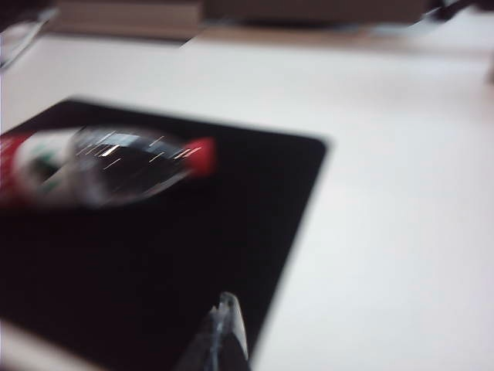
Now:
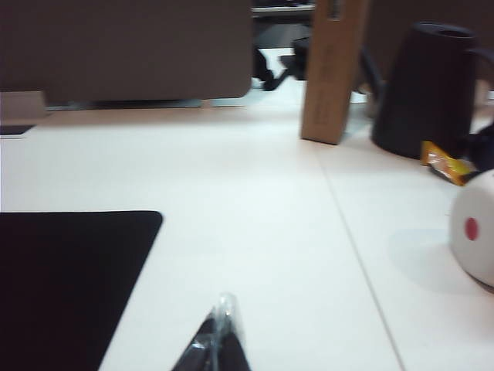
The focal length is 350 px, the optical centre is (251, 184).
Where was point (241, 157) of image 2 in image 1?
[412, 94]
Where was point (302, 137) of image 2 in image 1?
[490, 81]
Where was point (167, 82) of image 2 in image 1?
[329, 0]
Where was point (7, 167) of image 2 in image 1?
[172, 74]
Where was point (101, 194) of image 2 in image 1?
[260, 113]
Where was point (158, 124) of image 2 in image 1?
[313, 47]
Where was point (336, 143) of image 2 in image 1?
out of view
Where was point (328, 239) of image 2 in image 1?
out of view
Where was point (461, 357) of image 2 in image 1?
out of view
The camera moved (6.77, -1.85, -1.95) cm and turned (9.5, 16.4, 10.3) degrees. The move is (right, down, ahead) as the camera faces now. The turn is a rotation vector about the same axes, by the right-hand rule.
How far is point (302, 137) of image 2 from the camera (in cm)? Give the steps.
Match in image 1: (490, 81)
Lens distortion: small
Corrected for the turn = (490, 81) rotated by (-9.5, -16.4, -10.3) degrees = (346, 124)
Parallax in x = 346 - 302 = 44 px
Pixels from centre = 346 - 251 = 95 px
Depth = (focal length * move right - pixels from centre * move ahead) / parallax = (350 * 6.77 - 95 * (-1.95)) / 44 = (2369.5 - (-185.25)) / 44 = 2554.75 / 44 = 58.1 cm
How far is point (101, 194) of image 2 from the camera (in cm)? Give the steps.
Match in image 1: (260, 113)
Lens distortion: small
Corrected for the turn = (260, 113) rotated by (-9.5, -16.4, -10.3) degrees = (151, 179)
Parallax in x = 151 - 101 = 50 px
Pixels from centre = 151 - 251 = -100 px
Depth = (focal length * move right - pixels from centre * move ahead) / parallax = (350 * 6.77 - (-100) * (-1.95)) / 50 = (2369.5 - 195) / 50 = 2174.5 / 50 = 43.5 cm
